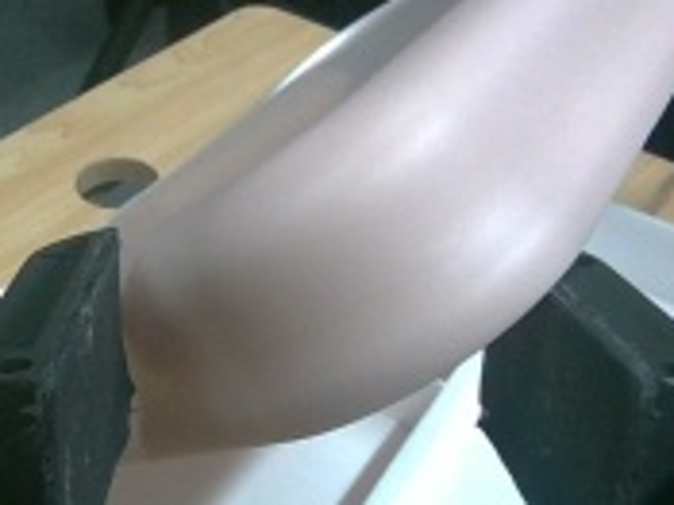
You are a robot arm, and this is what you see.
Of point x=645, y=418 and point x=9, y=163, the lower depth value goes to point x=645, y=418.
Of the lid near x=417, y=179 and point x=78, y=156, the lower depth value goes to the lid near x=417, y=179.
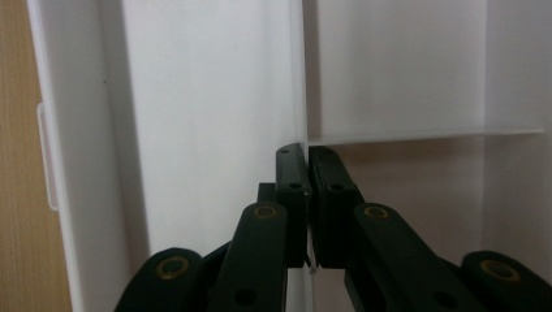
Of point x=382, y=42 and point x=376, y=229, the lower depth value goes to point x=376, y=229.
